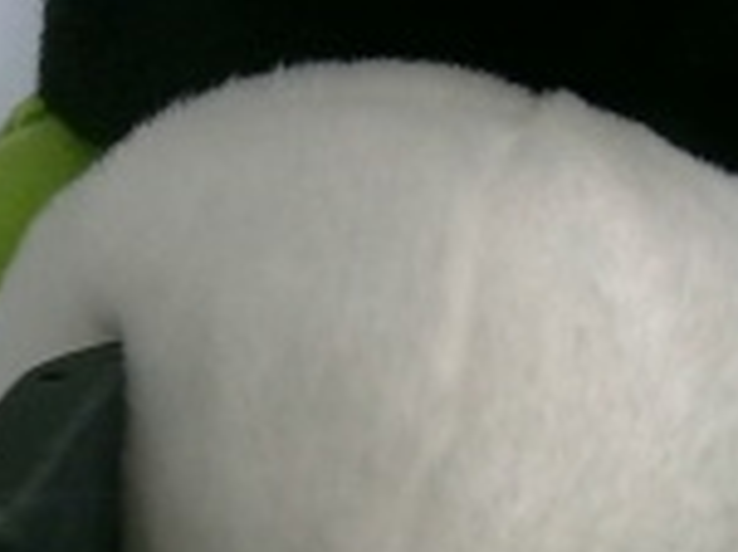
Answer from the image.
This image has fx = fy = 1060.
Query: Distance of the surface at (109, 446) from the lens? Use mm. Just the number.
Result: 87
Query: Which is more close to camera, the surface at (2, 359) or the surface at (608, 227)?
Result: surface at (608, 227)
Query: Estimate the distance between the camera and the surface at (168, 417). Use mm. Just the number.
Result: 89
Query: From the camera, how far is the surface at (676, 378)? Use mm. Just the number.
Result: 82
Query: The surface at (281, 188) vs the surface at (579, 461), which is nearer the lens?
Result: surface at (579, 461)
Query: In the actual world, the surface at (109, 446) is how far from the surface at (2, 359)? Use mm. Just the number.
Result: 37
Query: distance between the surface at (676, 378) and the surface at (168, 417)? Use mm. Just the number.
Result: 41
